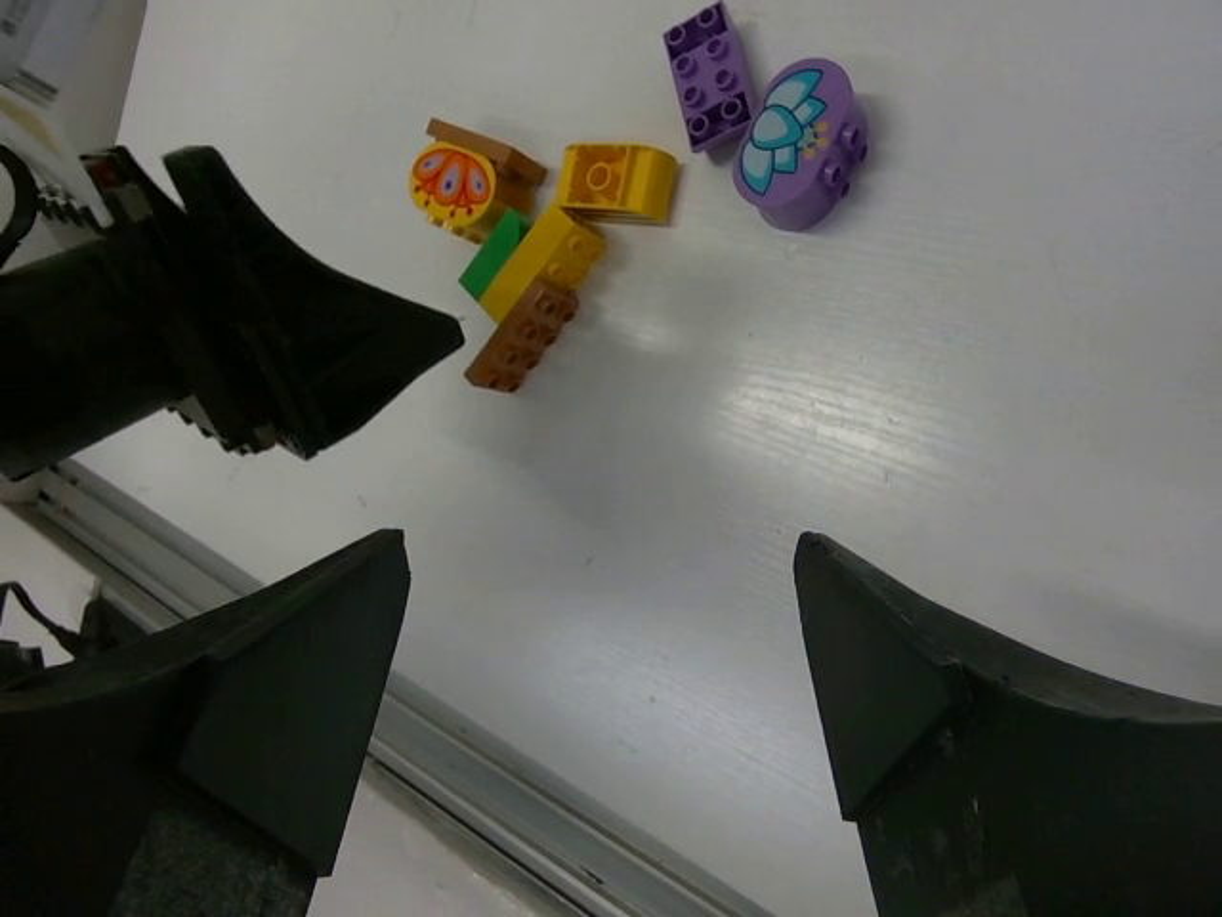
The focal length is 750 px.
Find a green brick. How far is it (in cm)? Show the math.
Pixel: (510, 230)
Edge pixels: (468, 291), (521, 214)
Size in pixels = √((521 − 468)² + (291 − 214)²) = 93 px
Physical size ≈ 4.7 cm
Depth = focal length × physical size / size in pixels = 750 × 4.7 / 93 = 37.9 cm
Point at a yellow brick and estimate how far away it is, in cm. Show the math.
Pixel: (621, 182)
Edge pixels: (561, 179), (673, 185)
Size in pixels = √((673 − 561)² + (185 − 179)²) = 112 px
Physical size ≈ 5.6 cm
Depth = focal length × physical size / size in pixels = 750 × 5.6 / 112 = 37.5 cm
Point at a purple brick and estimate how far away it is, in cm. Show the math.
Pixel: (711, 71)
Edge pixels: (676, 85), (747, 67)
Size in pixels = √((747 − 676)² + (85 − 67)²) = 73 px
Physical size ≈ 3.3 cm
Depth = focal length × physical size / size in pixels = 750 × 3.3 / 73 = 33.9 cm
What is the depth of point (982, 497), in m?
0.290
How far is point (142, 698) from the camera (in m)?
0.070
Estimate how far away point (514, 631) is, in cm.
39.5
